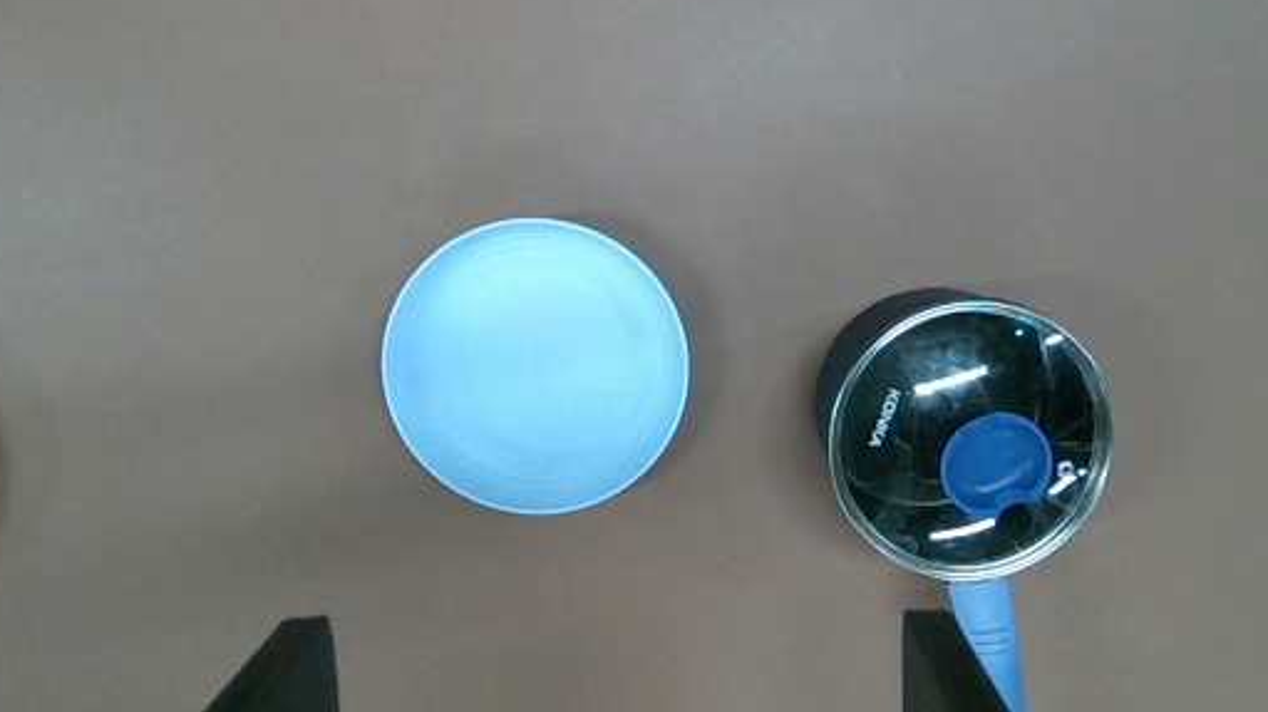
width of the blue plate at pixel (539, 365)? 7.9 inches
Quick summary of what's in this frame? A light blue round plate and a dark lidded pot with a blue handle sit on a plain brownish-grey surface, with the gripper's two black fingertips at the bottom edge.
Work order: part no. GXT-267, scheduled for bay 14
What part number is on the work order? GXT-267
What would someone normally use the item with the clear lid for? It's for cooking or heating food.
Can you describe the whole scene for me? The view looks down on a plain brownish-grey surface that is mostly bare. A light blue round dish is near the middle, and a dark pot with a glass lid, blue knob and blue handle is to its right. Two black gripper tips poke in from the bottom edge.
